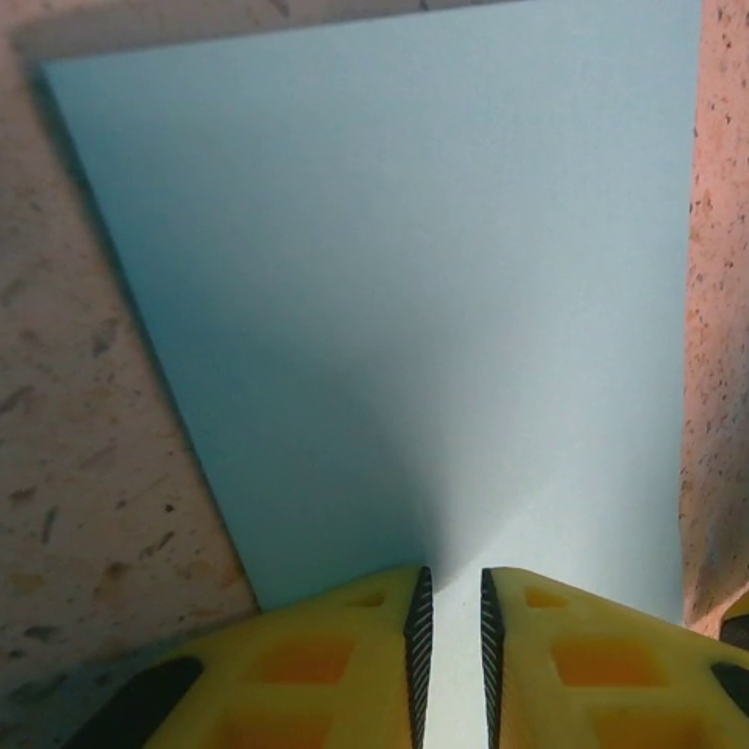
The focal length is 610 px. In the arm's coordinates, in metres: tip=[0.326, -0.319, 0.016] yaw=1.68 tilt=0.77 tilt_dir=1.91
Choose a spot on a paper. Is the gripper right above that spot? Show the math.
Paper: pixel (400, 234)
Going straight down, the gripper lands at: (435, 583)
Offset right in the picture ~ -0.006 m
Offset up in the picture ~ 0.054 m
Picture right, in the arm's axes = (cos(yaw), sin(yaw)) = (cos(1.68), sin(1.68)) = (-0.109, 0.994)
Picture up, in the arm's axes = (-sin(yaw), cos(yaw)) = (-0.994, -0.109)
Move = offset right * picture right + offset up * picture up = -0.006 * (-0.109, 0.994) + 0.054 * (-0.994, -0.109) = (-0.053, -0.012) m
Goal = tip + move = (0.326, -0.319) + (-0.053, -0.012) = (0.273, -0.331) m
Length of the move = sqrt((-0.053)**2 + (-0.012)**2) = 0.054 m
Lined up (within 0.02 m)? 0.054 >= 0.02, so no
